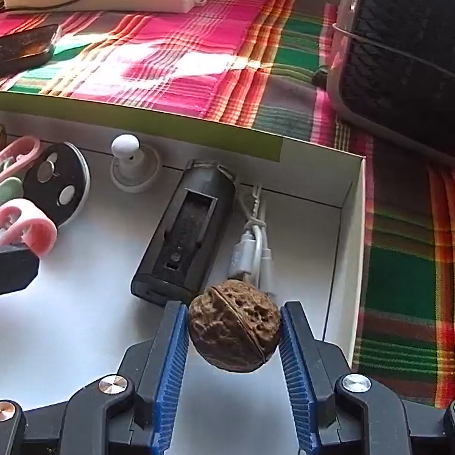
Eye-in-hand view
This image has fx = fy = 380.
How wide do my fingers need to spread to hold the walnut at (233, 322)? 2.7cm.
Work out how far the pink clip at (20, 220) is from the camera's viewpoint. 12.5cm.
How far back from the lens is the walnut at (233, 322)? 10.7cm.
